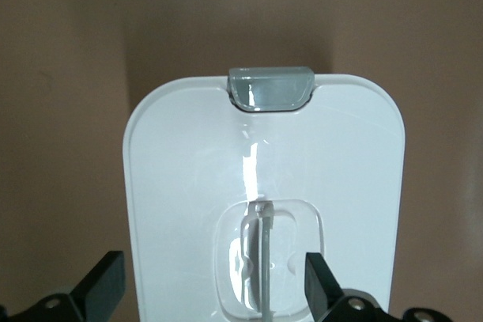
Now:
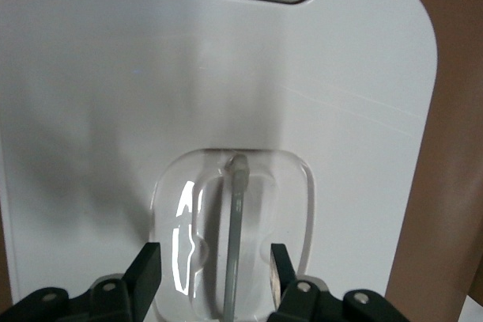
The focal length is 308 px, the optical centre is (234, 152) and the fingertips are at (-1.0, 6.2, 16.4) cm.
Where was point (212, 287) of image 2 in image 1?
[257, 290]
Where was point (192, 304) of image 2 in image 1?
[244, 302]
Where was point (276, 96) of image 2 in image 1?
[289, 166]
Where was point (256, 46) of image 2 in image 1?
[274, 138]
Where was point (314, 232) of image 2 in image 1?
[325, 251]
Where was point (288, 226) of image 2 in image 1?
[306, 247]
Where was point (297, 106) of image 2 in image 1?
[304, 171]
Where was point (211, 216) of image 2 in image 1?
[253, 243]
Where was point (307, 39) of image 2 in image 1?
[307, 129]
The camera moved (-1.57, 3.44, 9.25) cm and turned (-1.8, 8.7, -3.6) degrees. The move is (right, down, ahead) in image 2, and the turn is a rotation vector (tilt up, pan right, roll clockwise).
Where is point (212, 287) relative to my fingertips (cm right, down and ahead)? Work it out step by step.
In image 1: (257, 290)
Lens distortion: small, but the parallax is too slight for a reliable depth
Depth by eye ≈ 17.8 cm
Right of the camera = (x − centre x) × depth ÷ focal length = (212 − 234) × 17.8 ÷ 308 = -1.3 cm
Down from the camera = (y − centre y) × depth ÷ focal length = (287 − 152) × 17.8 ÷ 308 = 7.8 cm
Offset = (right, down, depth) − fingertips = (-1.3, 7.8, 17.8) − (-1.0, 6.2, 16.4) = (-0.3, 1.6, 1.4) cm
Would closing now pinch that exact spot? maybe
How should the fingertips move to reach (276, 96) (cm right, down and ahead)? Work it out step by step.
In image 1: (289, 166)
Lens distortion: small
With the camera's turn undone = (289, 166) rotated by (1.8, -8.7, 3.6) degrees = (241, 158)
Parallax in y = 158 − 96 = 62 px
Pixels from centre = 158 − 152 = 6 px
Depth = (focal length × move down − pixels from centre × move ahead) ÷ parallax = (308 × 3.44 − 6 × 9.25) ÷ 62 = (1059.52 − 55.5) ÷ 62 = 1004.02 ÷ 62 = 16.2 cm
Right of the camera = (x − centre x) × depth ÷ focal length = (276 − 234) × 16.2 ÷ 308 = 2.2 cm
Down from the camera = (y − centre y) × depth ÷ focal length = (96 − 152) × 16.2 ÷ 308 = -2.9 cm
Offset = (right, down, depth) − fingertips = (2.2, -2.9, 16.2) − (-1.0, 6.2, 16.4) = (3.2, -9.1, -0.2) cm
Would closing now pinch that exact spot? no
